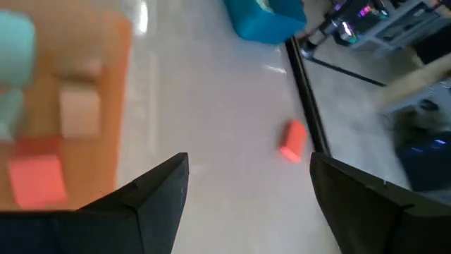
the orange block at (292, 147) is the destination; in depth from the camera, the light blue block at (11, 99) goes farther
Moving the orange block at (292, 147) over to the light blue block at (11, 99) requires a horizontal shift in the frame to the left.
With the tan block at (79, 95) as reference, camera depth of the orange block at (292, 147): farther.
